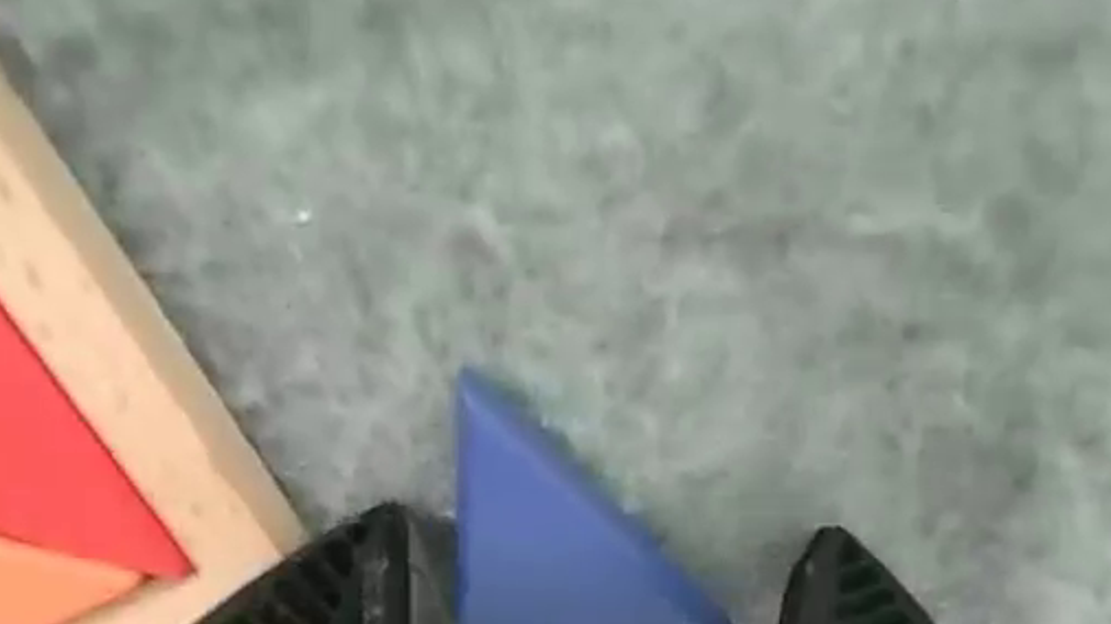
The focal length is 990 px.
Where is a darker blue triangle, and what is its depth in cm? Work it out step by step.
Position in the image: (563, 614)
Opposite edges: (456, 611), (728, 615)
Size in pixels = sqrt((728 - 456)^2 + (615 - 611)^2) = 272 px
Actual size: about 3.5 cm
Distance = focal length * actual size / size in pixels = 990 * 3.5 / 272 = 12.7 cm
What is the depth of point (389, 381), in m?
0.117
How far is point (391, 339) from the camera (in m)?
0.115
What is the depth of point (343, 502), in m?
0.124
